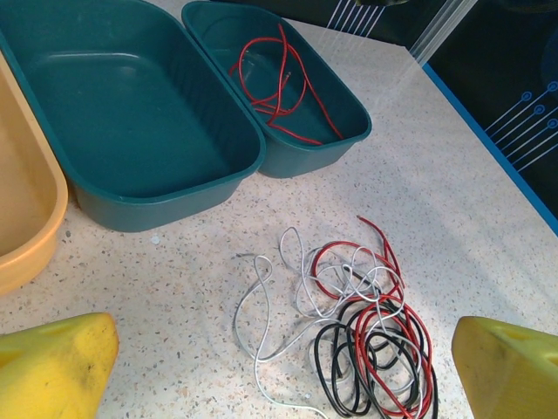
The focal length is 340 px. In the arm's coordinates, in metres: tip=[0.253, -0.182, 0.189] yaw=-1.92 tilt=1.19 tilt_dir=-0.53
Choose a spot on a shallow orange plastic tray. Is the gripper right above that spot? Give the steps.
Shallow orange plastic tray: pixel (33, 189)
Going straight down, the gripper lands at: (170, 414)
Gap right in the picture ≈ -0.135 m
Gap up in the picture ≈ 0.138 m
Picture right, in the arm's axes = (cos(yaw), sin(yaw)) = (cos(-1.92), sin(-1.92)) = (-0.342, -0.940)
Picture up, in the arm's axes = (-sin(yaw), cos(yaw)) = (0.940, -0.342)
Move = gap right * picture right + gap up * picture up = -0.135 * (-0.342, -0.940) + 0.138 * (0.940, -0.342) = (0.176, 0.080) m
Target = tip + move = (0.253, -0.182) + (0.176, 0.080) = (0.429, -0.102) m
Distance to move = sqrt(0.176^2 + 0.080^2) = 0.193 m
Lined up (within 0.02 m)? 0.193 >= 0.02, so no
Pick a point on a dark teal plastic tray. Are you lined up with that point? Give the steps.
Dark teal plastic tray: pixel (153, 140)
Going straight down, the gripper lands at: (170, 414)
Gap right in the picture ≈ -0.066 m
Gap up in the picture ≈ 0.229 m
Picture right, in the arm's axes = (cos(yaw), sin(yaw)) = (cos(-1.92), sin(-1.92)) = (-0.342, -0.940)
Picture up, in the arm's axes = (-sin(yaw), cos(yaw)) = (0.940, -0.342)
Move = gap right * picture right + gap up * picture up = -0.066 * (-0.342, -0.940) + 0.229 * (0.940, -0.342) = (0.238, -0.016) m
Target = tip + move = (0.253, -0.182) + (0.238, -0.016) = (0.491, -0.198) m
Distance to move = sqrt(0.238^2 + (-0.016)^2) = 0.239 m
Lined up (within 0.02 m)? 0.239 >= 0.02, so no
